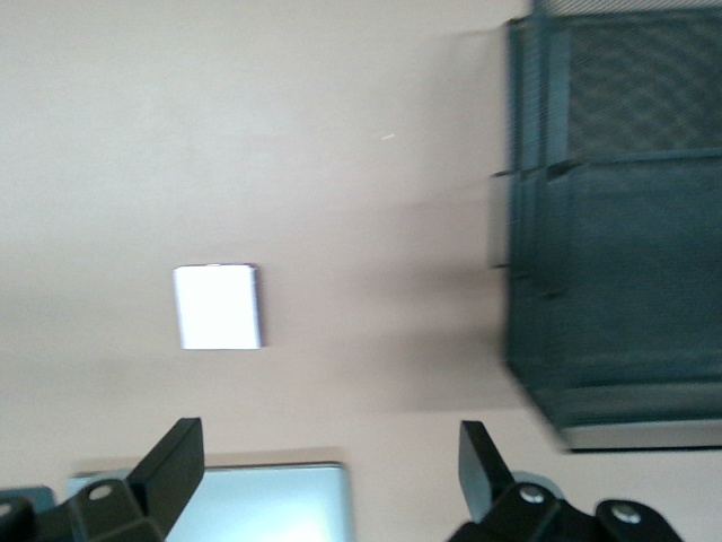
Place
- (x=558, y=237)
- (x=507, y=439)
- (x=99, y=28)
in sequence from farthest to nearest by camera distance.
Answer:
(x=507, y=439), (x=99, y=28), (x=558, y=237)

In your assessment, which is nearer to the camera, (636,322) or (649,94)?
(649,94)

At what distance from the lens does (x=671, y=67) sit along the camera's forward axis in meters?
0.40

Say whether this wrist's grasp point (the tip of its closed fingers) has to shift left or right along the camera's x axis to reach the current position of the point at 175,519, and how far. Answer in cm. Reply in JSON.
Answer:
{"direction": "left", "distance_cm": 4.5}

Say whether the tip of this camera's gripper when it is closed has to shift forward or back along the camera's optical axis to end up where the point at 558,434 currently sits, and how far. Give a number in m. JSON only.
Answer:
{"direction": "forward", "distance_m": 0.150}

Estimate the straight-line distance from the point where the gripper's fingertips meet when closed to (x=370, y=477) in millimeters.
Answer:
351

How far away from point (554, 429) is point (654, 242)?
8.93 inches

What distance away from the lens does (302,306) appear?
441 millimetres

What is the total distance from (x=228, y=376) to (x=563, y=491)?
38.4 cm

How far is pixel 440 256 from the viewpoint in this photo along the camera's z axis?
43.0 centimetres

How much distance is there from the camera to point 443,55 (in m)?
0.40

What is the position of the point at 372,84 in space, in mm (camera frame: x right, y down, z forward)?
(8, -175, 403)

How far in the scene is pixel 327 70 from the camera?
0.40 metres

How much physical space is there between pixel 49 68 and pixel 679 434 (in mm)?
609

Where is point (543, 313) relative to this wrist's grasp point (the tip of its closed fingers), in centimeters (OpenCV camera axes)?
(14.5, -2.9, 16.3)

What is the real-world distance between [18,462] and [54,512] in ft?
1.64

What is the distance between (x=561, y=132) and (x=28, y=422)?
0.58 metres

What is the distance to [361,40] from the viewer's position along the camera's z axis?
1.302 ft

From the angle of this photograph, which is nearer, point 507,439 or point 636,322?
point 636,322

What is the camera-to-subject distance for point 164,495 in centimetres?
12.1

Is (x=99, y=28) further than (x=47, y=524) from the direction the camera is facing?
Yes

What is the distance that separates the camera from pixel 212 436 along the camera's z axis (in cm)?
46.7

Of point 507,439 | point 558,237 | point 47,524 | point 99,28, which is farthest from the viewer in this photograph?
point 507,439

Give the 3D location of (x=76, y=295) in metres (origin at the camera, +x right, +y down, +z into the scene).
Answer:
(-0.293, 0.023, 0.441)

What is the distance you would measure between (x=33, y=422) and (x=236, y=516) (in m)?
0.24

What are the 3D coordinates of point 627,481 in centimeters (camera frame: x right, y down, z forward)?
(28.9, 22.9, 47.3)

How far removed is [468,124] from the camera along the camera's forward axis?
1.339 ft
